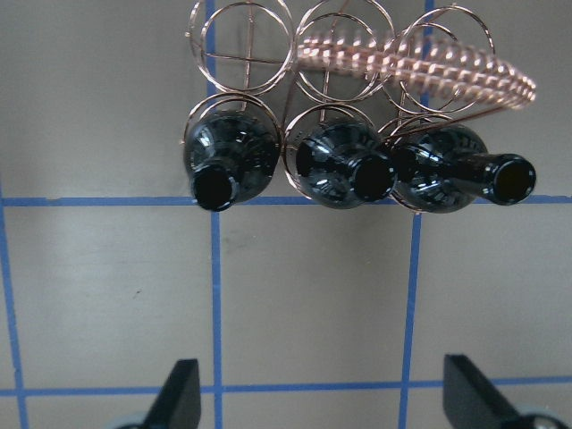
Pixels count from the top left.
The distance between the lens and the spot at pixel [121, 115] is 457 mm.
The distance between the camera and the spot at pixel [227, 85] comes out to 455 mm.
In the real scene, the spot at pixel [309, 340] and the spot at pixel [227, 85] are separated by 319 mm, point to point.
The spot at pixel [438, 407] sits 542 mm from the camera.
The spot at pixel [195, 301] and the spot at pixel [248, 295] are 64 mm apart.
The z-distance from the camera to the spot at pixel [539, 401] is 547 mm.
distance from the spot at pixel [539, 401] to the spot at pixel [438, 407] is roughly 137 mm
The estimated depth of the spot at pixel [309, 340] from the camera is 516 mm.
